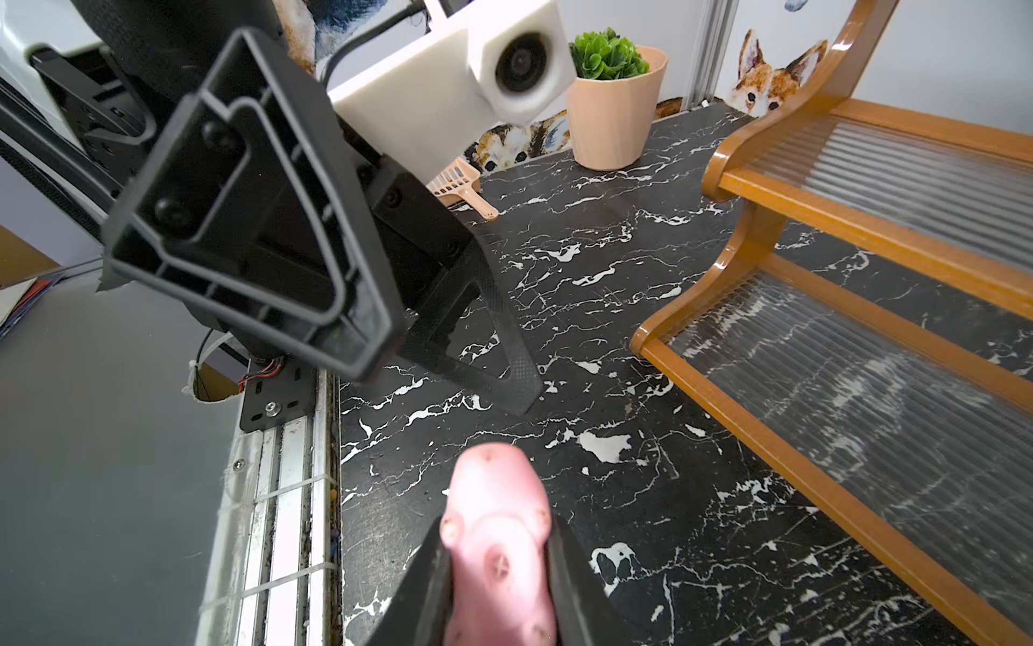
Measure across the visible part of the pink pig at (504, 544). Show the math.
Real size ≈ 2.1 cm
Edges: (447, 547), (544, 543)
Size in the image = √((544 - 447)² + (547 - 543)²) = 97 px
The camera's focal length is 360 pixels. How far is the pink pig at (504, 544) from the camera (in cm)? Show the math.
Depth = focal length × real size / size in the image = 360 × 2.1 / 97 = 7.8 cm
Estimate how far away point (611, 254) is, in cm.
43.2
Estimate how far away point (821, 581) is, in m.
0.225
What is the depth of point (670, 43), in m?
0.625
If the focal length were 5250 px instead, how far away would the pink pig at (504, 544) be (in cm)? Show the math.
Depth = focal length × real size / size in the image = 5250 × 2.1 / 97 = 113.7 cm
